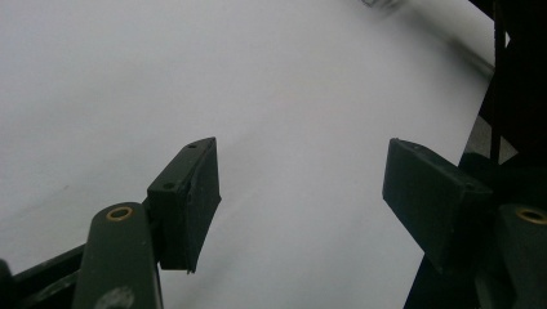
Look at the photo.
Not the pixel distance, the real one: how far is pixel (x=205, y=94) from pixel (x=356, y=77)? Approximately 14.6 centimetres.
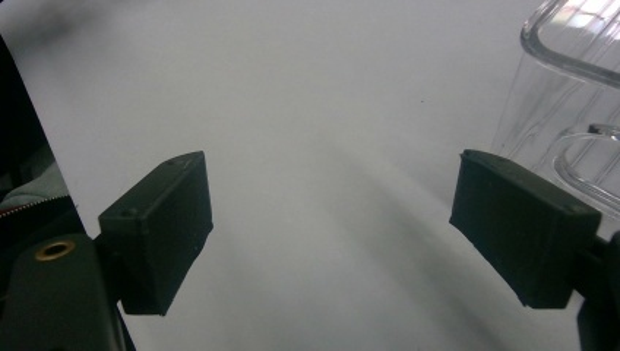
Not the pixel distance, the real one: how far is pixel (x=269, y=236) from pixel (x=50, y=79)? Approximately 28.8 centimetres.
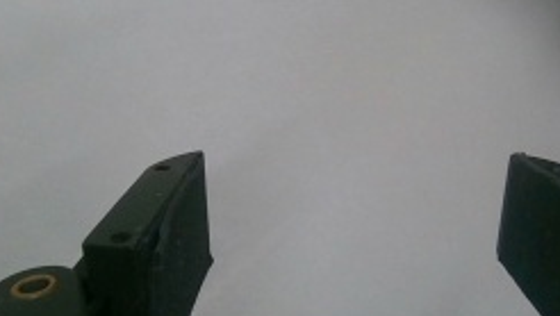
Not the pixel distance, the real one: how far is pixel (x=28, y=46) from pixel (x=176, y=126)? Approximately 6.0 centimetres.
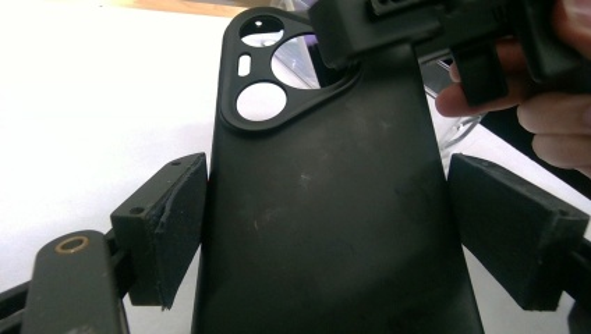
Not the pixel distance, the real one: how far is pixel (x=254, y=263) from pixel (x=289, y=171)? Approximately 2.9 centimetres.
